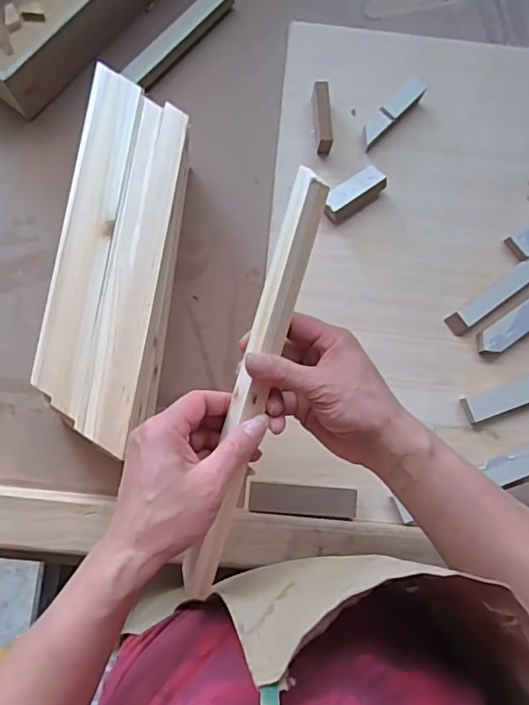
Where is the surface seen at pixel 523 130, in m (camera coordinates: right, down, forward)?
(0.322, -0.275, 0.657)

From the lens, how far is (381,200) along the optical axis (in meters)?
0.623

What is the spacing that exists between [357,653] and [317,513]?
251mm

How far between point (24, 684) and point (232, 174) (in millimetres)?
533

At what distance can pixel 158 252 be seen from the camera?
50.6cm

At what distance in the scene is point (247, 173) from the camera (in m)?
0.639

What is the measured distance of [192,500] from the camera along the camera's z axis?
0.363 meters

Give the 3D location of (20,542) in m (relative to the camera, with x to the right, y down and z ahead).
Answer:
(-0.241, 0.188, 0.524)

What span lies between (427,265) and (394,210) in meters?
0.075

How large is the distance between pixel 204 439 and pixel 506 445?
341 millimetres

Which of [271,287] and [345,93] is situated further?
[345,93]

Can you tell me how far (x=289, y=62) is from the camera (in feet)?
2.114

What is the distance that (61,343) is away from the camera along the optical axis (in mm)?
504

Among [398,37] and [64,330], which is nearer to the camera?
[64,330]

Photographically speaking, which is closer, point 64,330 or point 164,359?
point 64,330

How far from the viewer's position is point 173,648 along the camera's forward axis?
40.5cm

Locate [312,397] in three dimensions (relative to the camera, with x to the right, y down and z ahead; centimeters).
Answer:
(3.6, 3.4, 39.8)

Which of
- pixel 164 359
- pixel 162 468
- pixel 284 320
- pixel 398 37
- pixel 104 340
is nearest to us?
pixel 162 468

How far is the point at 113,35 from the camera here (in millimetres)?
654

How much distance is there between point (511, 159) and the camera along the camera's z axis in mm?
649

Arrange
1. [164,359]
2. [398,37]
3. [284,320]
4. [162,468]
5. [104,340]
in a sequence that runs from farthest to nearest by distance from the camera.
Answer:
[398,37], [164,359], [104,340], [284,320], [162,468]

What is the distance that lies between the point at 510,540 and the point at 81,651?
30.1 cm

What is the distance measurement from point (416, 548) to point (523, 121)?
528 millimetres
